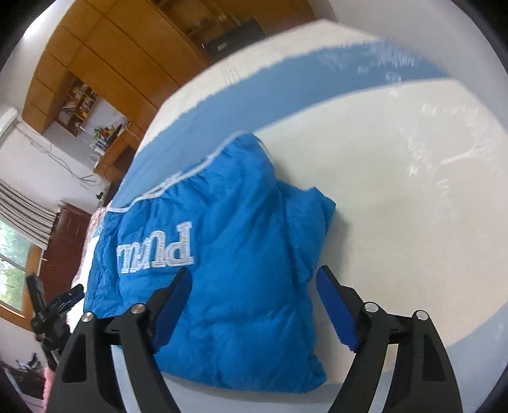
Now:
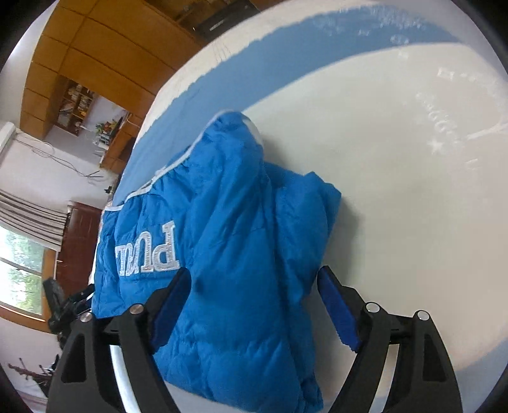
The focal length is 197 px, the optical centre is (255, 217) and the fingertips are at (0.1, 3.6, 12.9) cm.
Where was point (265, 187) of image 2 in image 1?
[277, 197]
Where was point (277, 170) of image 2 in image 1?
[283, 186]
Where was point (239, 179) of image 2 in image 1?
[260, 188]
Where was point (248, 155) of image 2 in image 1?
[267, 171]
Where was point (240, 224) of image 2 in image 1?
[259, 222]
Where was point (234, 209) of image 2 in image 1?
[257, 212]
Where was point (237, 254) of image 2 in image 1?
[259, 246]
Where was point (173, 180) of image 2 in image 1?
[189, 187]
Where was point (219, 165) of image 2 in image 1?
[240, 176]
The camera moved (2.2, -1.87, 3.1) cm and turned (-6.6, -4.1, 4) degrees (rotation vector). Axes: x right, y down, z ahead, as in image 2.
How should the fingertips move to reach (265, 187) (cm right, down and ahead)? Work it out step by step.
Match in image 1: (277, 197)
Lens distortion: small
Without the rotation = (277, 197) rotated by (6.6, 4.1, -4) degrees = (290, 171)
Parallax in x = 290 - 265 = 25 px
Pixels from centre = 290 - 255 = 35 px
Depth = (focal length * move right - pixels from centre * move ahead) / parallax = (197 * 2.2 - 35 * 3.1) / 25 = (433.4 - 108.5) / 25 = 324.9 / 25 = 13.0 cm
Right of the camera = (x - centre x) * depth / focal length = (265 - 255) * 13.0 / 197 = 0.7 cm
Down from the camera = (y - centre y) * depth / focal length = (187 - 217) * 13.0 / 197 = -2.0 cm
Offset = (right, down, depth) - fingertips = (0.7, -2.0, 13.0) - (0.1, 3.6, 12.9) = (0.6, -5.6, 0.1) cm
Between the fingers? no
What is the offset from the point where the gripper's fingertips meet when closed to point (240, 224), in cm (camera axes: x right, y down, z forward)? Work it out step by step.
Match in image 1: (259, 222)
Lens distortion: small
Without the rotation = (259, 222) rotated by (6.6, 4.1, -4) degrees = (273, 198)
Parallax in x = 273 - 240 = 33 px
Pixels from centre = 273 - 255 = 18 px
Depth = (focal length * move right - pixels from centre * move ahead) / parallax = (197 * 2.2 - 18 * 3.1) / 33 = (433.4 - 55.8) / 33 = 377.6 / 33 = 11.4 cm
Right of the camera = (x - centre x) * depth / focal length = (240 - 255) * 11.4 / 197 = -0.9 cm
Down from the camera = (y - centre y) * depth / focal length = (224 - 217) * 11.4 / 197 = 0.4 cm
Offset = (right, down, depth) - fingertips = (-0.9, 0.4, 11.4) - (0.1, 3.6, 12.9) = (-1.0, -3.2, -1.5) cm
Between the fingers? no
